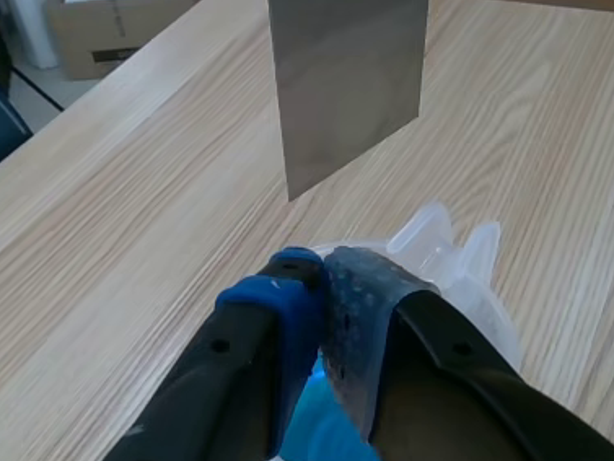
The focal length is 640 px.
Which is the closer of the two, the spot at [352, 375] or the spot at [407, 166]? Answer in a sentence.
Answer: Of the spot at [352, 375] and the spot at [407, 166], nearest the camera position is the spot at [352, 375].
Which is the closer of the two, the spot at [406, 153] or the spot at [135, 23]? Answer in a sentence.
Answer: Of the spot at [406, 153] and the spot at [135, 23], nearest the camera position is the spot at [406, 153].
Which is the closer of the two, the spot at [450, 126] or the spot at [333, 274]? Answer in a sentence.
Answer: Of the spot at [450, 126] and the spot at [333, 274], nearest the camera position is the spot at [333, 274].
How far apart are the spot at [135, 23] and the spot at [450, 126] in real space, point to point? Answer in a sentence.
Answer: distance from the spot at [135, 23] to the spot at [450, 126] is roughly 185.7 cm
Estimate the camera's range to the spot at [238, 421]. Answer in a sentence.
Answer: From the viewpoint of this photo, the spot at [238, 421] is 8.3 cm away.
